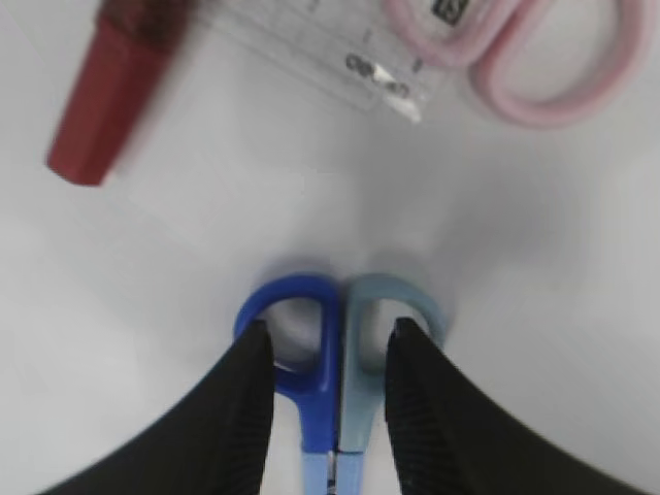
Question: Please find the distance between the dark red glue tube located at <108, 93> and the gripper's fingertips. Use centimeters.
Answer: Approx. 7.0 centimetres.

Question: what in-plane offset gets the end effector aligned with the blue-handled scissors located at <332, 352> in the wrist cam view
Use centimeters.
Answer: 0.1 centimetres to the right; 0.7 centimetres down.

Question: What's the camera's distance to the blue-handled scissors located at <332, 352>? Use centimeters.
Answer: Approx. 12.6 centimetres.

